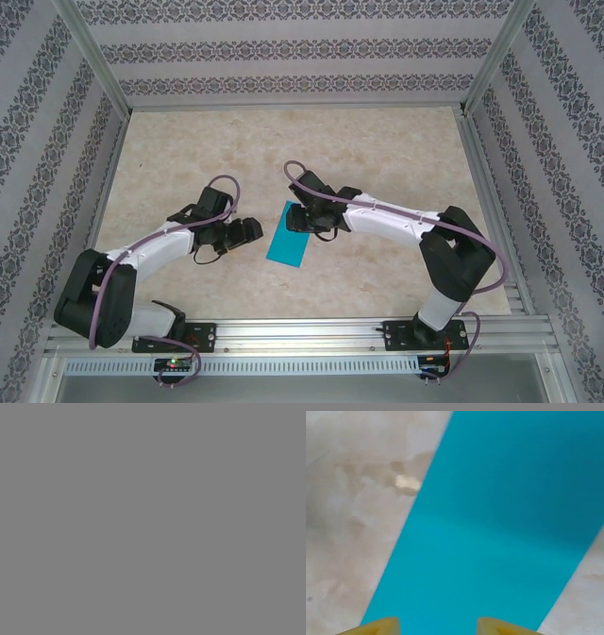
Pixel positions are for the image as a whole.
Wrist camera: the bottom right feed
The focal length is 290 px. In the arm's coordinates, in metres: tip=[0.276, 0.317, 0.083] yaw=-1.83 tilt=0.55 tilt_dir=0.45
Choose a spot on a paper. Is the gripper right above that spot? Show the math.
Paper: at (524, 512)
Spot straight below the gripper: (485, 580)
Offset right in the image ≈ 0.021 m
Offset up in the image ≈ 0.039 m
Image right, in the arm's axes = (cos(yaw), sin(yaw)) = (cos(-1.83), sin(-1.83)) = (-0.256, -0.967)
Image up, in the arm's axes = (-sin(yaw), cos(yaw)) = (0.967, -0.256)
Move = offset right · image right + offset up · image up = 0.021 · (-0.256, -0.967) + 0.039 · (0.967, -0.256) = (0.032, -0.030) m
Target = tip + move = (0.276, 0.317) + (0.032, -0.030) = (0.308, 0.287) m
Distance to move = √(0.032² + (-0.030)²) = 0.044 m
Lined up (within 0.02 m)? 0.044 ≥ 0.02, so no
